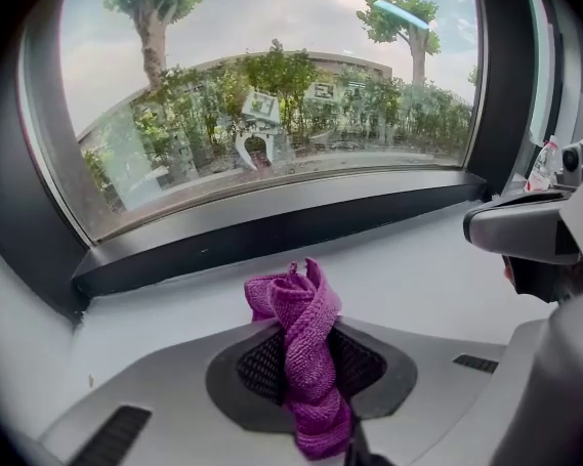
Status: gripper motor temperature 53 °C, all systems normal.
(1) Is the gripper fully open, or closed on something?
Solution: Closed on something
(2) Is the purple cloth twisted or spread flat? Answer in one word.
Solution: Twisted
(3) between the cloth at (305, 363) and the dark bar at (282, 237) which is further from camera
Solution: The dark bar
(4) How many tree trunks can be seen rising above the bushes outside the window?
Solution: There are two tree trunks.
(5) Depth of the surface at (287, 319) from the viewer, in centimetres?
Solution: 8.4 cm
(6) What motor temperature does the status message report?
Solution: 53 °C
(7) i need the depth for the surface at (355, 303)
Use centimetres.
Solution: 12.8 cm
